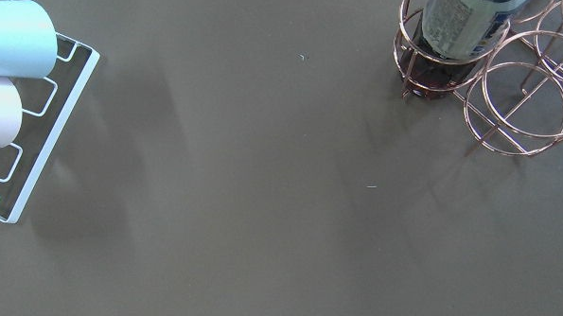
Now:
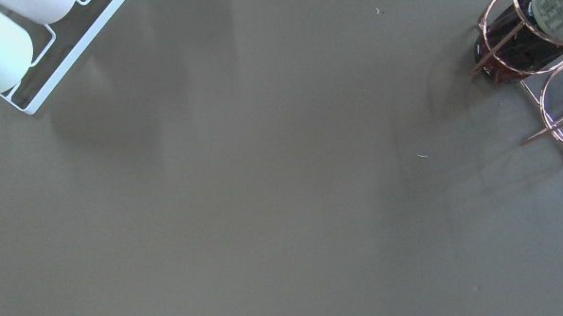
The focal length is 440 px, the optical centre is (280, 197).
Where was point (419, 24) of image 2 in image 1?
[344, 60]
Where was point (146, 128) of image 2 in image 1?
[113, 214]
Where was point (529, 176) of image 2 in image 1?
[482, 184]
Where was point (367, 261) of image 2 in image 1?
[338, 300]
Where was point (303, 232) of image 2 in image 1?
[271, 283]
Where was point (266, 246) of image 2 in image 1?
[240, 303]
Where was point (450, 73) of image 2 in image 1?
[383, 100]
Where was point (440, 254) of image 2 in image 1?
[407, 279]
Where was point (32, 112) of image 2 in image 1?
[15, 220]
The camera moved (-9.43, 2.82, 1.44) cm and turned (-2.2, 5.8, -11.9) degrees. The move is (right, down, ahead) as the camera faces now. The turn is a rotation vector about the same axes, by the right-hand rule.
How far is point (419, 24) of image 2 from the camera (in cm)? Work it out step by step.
In image 1: (344, 60)
Lens distortion: small
Without the rotation = (344, 60) rotated by (2.2, -5.8, 11.9) degrees = (328, 55)
Shift in x = 328 − 419 = -91 px
Pixels from centre = 328 − 280 = 48 px
Depth = (focal length × move right − pixels from centre × move ahead) ÷ shift = (440 × (-9.43) − 48 × 1.44) ÷ (-91) = (-4149.2 − 69.12) ÷ (-91) = -4218.32 ÷ (-91) = 46.4 cm
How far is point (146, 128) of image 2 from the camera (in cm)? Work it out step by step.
In image 1: (113, 214)
Lens distortion: small
Without the rotation = (113, 214) rotated by (2.2, -5.8, 11.9) degrees = (62, 156)
Shift in x = 62 − 146 = -84 px
Pixels from centre = 62 − 280 = -218 px
Depth = (focal length × move right − pixels from centre × move ahead) ÷ shift = (440 × (-9.43) − (-218) × 1.44) ÷ (-84) = (-4149.2 − (-313.92)) ÷ (-84) = -3835.28 ÷ (-84) = 45.7 cm
